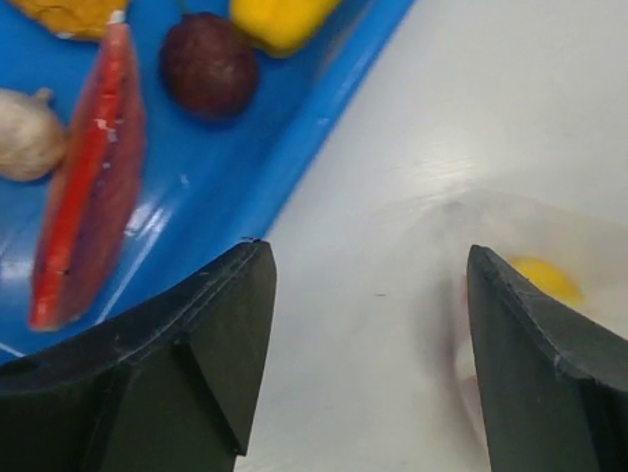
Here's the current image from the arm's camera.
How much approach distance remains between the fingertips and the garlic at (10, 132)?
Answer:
Something like 123 millimeters.
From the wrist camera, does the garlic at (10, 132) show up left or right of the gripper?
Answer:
Easy: left.
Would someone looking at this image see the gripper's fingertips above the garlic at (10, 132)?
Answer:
No.
